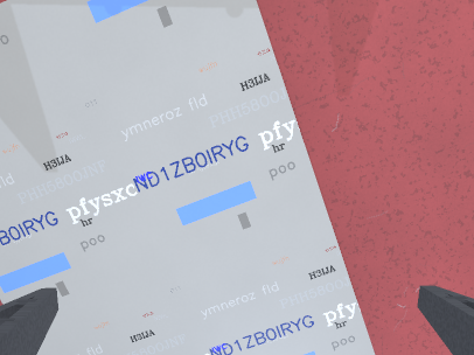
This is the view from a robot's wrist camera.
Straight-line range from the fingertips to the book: 52 millimeters.
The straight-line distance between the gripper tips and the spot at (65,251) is 68 millimeters.
